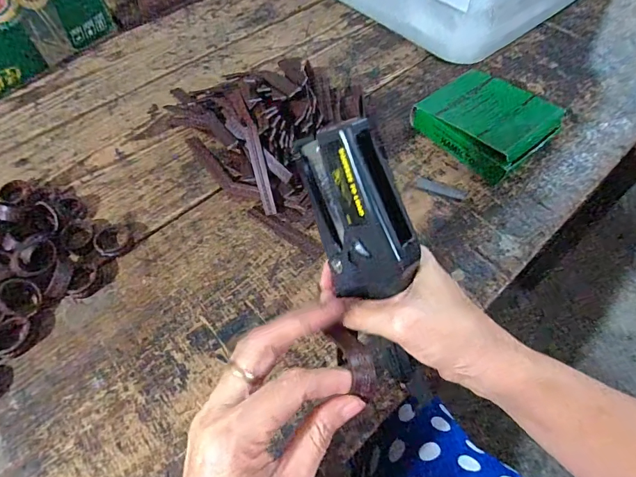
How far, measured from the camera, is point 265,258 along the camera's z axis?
39.4 cm

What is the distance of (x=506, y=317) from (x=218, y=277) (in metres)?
1.139

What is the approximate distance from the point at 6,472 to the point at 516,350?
1.203ft

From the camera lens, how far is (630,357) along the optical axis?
121.0 cm

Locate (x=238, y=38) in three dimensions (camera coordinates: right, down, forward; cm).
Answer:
(-12.0, -30.1, 60.2)

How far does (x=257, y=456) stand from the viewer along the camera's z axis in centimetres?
18.6

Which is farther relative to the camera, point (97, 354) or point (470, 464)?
point (470, 464)

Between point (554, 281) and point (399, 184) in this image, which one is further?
point (554, 281)

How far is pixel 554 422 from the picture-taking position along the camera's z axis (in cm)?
24.1

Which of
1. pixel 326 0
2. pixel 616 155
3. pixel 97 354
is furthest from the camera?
pixel 326 0

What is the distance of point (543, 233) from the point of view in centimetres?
41.5

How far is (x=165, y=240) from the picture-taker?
1.330 feet

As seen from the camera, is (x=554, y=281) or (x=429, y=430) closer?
(x=429, y=430)

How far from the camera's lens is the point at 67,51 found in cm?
55.2

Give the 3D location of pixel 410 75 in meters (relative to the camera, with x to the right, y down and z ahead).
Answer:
(0.128, -0.225, 0.554)

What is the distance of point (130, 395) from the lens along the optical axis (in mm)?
324

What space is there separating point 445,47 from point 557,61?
0.160m

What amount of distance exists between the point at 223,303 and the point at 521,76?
1.626 feet

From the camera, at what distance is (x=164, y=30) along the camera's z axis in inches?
23.88

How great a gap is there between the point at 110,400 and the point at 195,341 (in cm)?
7.7

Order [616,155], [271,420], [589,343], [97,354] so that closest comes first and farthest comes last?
[271,420]
[97,354]
[616,155]
[589,343]

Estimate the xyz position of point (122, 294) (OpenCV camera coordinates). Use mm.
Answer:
(-181, 52, 372)

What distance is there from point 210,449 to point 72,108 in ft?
1.632
